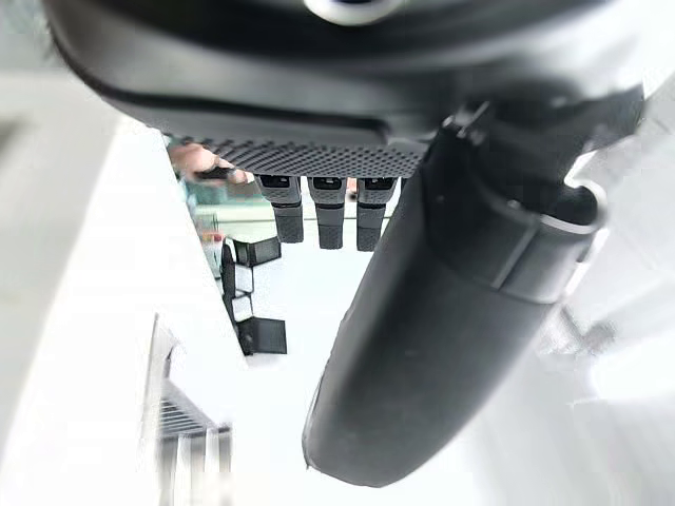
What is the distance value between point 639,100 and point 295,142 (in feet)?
0.180

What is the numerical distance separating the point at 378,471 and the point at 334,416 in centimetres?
2.2

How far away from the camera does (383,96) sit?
4.5cm

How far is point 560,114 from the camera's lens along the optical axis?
0.149 ft

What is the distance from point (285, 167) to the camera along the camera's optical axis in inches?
3.22

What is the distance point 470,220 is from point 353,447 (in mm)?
72

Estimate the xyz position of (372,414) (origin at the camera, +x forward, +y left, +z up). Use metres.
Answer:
(0.078, -0.005, -0.037)

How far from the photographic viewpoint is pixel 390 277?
0.201 feet

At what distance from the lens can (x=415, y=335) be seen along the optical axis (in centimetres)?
6.2

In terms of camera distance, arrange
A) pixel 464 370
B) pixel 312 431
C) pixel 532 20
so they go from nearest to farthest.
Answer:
pixel 532 20 < pixel 464 370 < pixel 312 431

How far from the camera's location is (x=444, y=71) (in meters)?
0.042

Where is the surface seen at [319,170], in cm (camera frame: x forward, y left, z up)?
(8.3, 0.9, 2.5)

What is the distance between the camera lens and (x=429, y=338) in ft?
0.199

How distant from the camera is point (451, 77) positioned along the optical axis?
0.140 ft

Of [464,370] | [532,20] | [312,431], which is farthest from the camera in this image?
[312,431]

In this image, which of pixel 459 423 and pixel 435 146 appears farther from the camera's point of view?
pixel 459 423

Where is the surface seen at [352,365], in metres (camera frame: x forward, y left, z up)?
(0.075, 0.000, -0.024)

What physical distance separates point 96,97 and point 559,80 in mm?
313

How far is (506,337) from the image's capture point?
58 millimetres

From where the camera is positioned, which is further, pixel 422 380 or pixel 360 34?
pixel 422 380

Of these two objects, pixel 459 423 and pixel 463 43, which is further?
pixel 459 423

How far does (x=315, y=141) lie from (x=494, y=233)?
35mm

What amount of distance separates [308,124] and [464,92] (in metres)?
0.024
